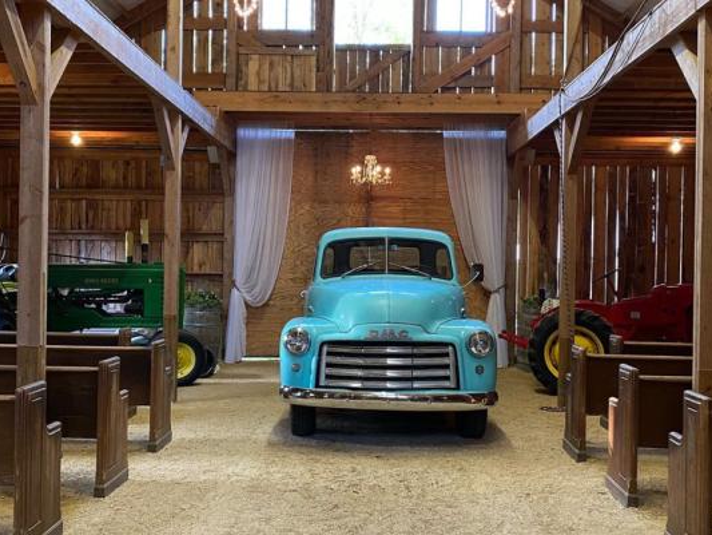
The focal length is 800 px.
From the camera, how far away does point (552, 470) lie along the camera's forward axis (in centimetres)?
570

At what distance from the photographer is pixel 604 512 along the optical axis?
4.67m

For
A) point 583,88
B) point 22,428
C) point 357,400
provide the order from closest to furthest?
1. point 22,428
2. point 357,400
3. point 583,88

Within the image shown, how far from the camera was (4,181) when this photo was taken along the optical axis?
42.1ft

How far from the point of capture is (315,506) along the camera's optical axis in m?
4.72

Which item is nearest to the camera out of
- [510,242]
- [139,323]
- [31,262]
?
[31,262]

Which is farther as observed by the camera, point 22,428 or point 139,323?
point 139,323

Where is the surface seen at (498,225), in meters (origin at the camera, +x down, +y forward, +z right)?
(-0.64, 12.12, 2.17)

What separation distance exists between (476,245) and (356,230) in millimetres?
4798

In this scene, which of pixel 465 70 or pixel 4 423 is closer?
pixel 4 423

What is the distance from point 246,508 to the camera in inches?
182

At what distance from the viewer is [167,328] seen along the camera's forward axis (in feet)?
26.3

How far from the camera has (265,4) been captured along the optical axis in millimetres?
12632

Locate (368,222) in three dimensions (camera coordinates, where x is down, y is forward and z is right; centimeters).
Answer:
(-70, 1245, 19)

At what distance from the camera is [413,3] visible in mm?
12427

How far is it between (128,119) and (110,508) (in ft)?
22.8

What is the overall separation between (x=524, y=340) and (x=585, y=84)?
3814 millimetres

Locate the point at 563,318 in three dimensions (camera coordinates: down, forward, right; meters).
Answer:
(0.51, 7.86, 2.04)

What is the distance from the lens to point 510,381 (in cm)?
1014

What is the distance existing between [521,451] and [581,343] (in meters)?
3.07

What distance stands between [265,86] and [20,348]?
8429mm

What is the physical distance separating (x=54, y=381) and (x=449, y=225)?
324 inches

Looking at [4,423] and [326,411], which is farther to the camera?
[326,411]
